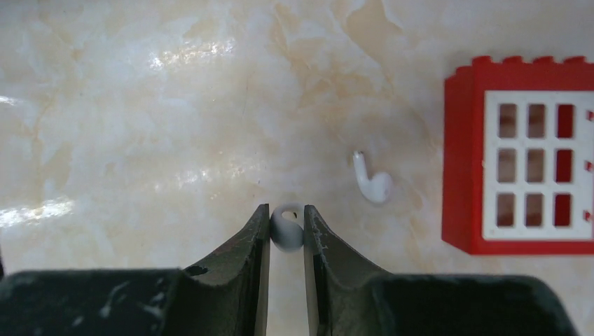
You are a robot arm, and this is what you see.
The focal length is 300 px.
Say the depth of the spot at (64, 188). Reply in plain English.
The camera sees the spot at (64, 188) at a depth of 178 millimeters.
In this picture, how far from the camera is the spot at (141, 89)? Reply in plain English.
The camera is separated from the spot at (141, 89) by 177 millimeters.
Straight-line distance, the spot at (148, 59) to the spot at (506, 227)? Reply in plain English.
The estimated distance from the spot at (506, 227) to the spot at (148, 59) is 214 millimeters.
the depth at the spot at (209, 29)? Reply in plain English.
From the look of it, the spot at (209, 29) is 176 millimeters from the camera.
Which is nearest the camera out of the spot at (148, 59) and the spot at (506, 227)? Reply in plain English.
The spot at (148, 59) and the spot at (506, 227) differ in depth, and the closer of them is the spot at (506, 227).
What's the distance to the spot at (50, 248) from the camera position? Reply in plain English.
The range from the camera to the spot at (50, 248) is 179 millimeters.
